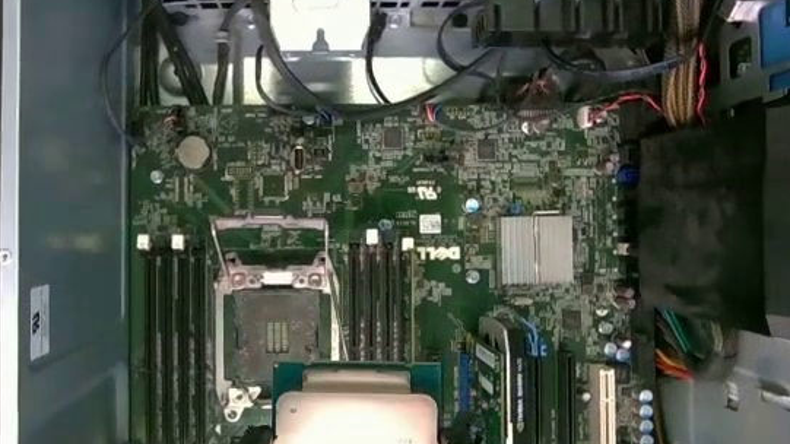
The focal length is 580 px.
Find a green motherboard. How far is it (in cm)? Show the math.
Position in the image: (411, 237)
Edge pixels: (130, 305), (633, 305)
Size in pixels = 633 - 130 = 503 px
Actual size ≈ 30.8 cm
Depth = focal length * actual size / size in pixels = 580 * 30.8 / 503 = 35.5 cm
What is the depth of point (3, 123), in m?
0.208
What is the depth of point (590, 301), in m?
0.358
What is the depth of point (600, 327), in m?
0.356
